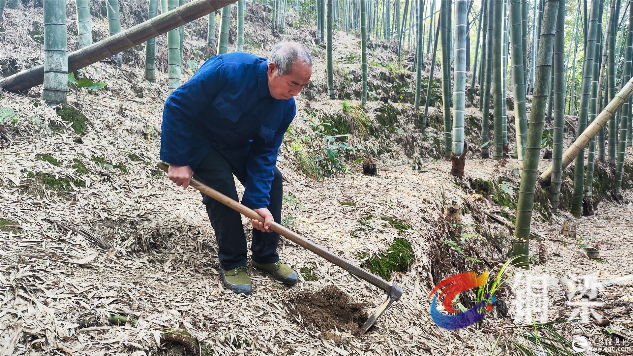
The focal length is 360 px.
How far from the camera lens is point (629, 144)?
10.4 meters

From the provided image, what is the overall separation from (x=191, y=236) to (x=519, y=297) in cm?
260

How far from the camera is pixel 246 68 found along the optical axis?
6.49 ft

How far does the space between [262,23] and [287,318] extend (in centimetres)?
895

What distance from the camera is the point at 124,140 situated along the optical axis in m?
3.07

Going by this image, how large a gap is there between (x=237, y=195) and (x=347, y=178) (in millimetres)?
2666

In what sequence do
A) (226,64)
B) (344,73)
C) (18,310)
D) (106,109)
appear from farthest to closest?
1. (344,73)
2. (106,109)
3. (226,64)
4. (18,310)

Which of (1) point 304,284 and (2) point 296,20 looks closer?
(1) point 304,284

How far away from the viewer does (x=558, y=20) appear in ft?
15.5

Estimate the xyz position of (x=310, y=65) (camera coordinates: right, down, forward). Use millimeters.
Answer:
(-30, -583, 1860)

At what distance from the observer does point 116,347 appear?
1.35 m

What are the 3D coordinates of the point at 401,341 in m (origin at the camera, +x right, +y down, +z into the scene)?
(0.49, 0.94, 2.06)

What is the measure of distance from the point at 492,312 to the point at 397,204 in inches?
48.3

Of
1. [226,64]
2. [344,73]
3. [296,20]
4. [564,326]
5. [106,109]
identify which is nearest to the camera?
[226,64]

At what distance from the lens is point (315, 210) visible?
11.0ft

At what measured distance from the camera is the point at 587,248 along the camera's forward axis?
3.95m

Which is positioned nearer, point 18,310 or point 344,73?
point 18,310

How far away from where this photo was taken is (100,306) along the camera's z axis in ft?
4.99

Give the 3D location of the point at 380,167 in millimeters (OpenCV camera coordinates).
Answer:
(994, -156, 5555)

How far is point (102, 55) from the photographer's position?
3006 millimetres

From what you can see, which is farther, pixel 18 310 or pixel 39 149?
pixel 39 149

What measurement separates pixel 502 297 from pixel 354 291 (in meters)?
1.37

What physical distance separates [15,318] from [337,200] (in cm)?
272
